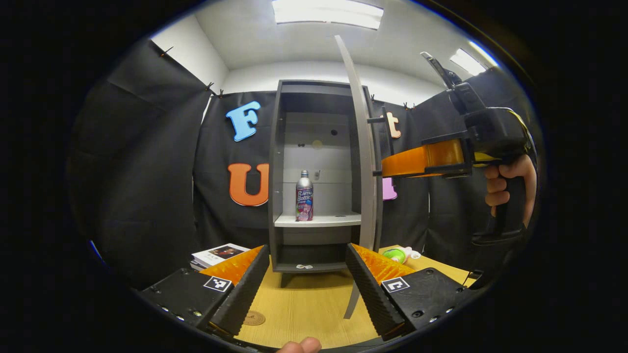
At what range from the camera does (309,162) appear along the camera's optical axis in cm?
77.9

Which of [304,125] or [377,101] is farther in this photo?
[377,101]

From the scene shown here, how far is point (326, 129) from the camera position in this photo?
0.822 metres

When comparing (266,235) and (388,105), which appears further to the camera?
(388,105)

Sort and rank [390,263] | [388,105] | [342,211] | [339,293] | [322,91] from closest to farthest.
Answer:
[390,263]
[339,293]
[322,91]
[342,211]
[388,105]

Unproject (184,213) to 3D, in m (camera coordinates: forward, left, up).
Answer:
(0.715, 0.799, -0.247)

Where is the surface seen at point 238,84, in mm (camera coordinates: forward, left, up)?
(1405, 892, 1270)

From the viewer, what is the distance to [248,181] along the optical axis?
0.898 metres

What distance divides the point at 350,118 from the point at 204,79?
1.680 meters

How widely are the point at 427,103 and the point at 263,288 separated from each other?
1.900 m

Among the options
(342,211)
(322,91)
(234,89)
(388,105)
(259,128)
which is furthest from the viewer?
(234,89)

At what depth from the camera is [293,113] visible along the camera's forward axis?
2.627ft

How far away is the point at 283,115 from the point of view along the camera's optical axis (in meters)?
0.662

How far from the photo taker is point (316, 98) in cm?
61.0

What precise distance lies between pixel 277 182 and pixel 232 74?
2.016 m

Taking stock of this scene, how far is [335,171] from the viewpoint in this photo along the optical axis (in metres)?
0.784

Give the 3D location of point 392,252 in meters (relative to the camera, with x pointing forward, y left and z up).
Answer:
(0.569, -0.357, -0.379)

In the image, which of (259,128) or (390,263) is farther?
(259,128)

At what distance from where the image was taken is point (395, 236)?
3.235 feet

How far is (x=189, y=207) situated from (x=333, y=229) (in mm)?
890

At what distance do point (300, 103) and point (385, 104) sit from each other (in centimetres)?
94.7

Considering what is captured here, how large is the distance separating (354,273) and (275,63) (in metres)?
2.304

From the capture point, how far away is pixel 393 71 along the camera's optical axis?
142.2 cm
